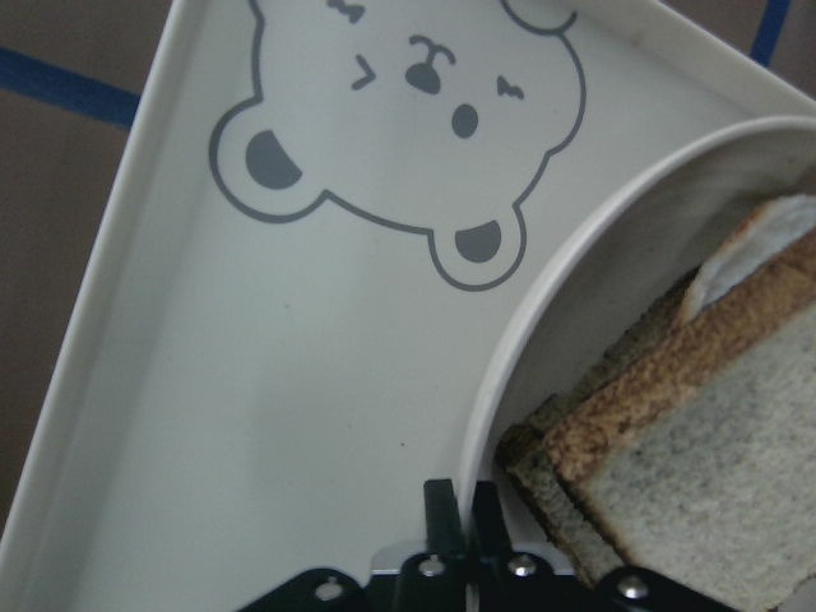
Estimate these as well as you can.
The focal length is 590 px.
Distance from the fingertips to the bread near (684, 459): 0.064 m.
